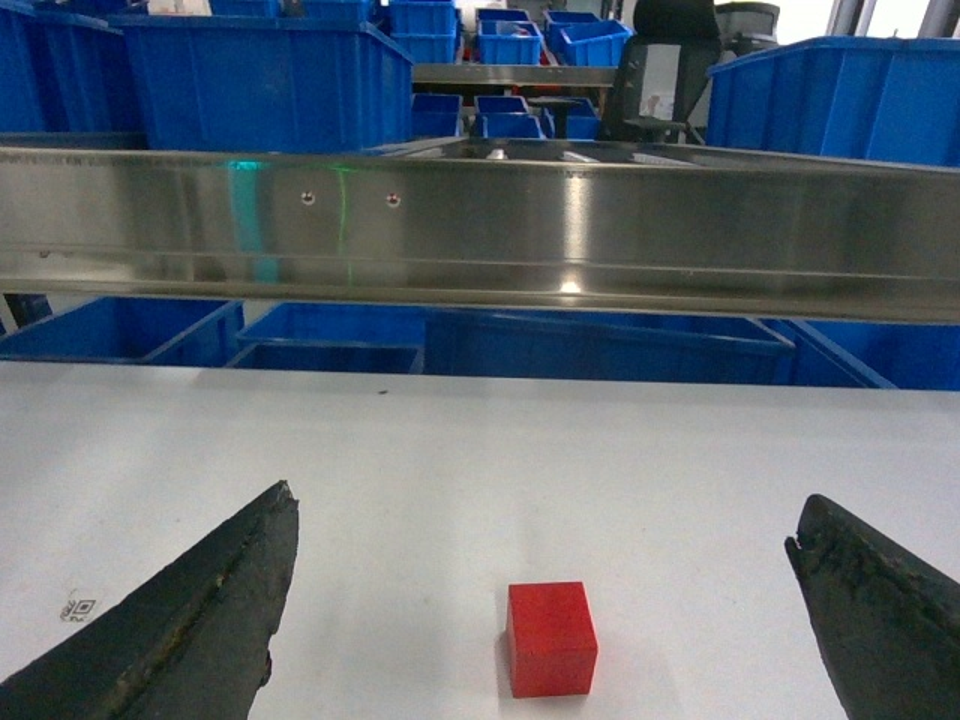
end effector line-up move for the red block located at (551, 638): Right: 1 centimetre, down: 15 centimetres
camera depth of the red block located at (551, 638): 25 centimetres
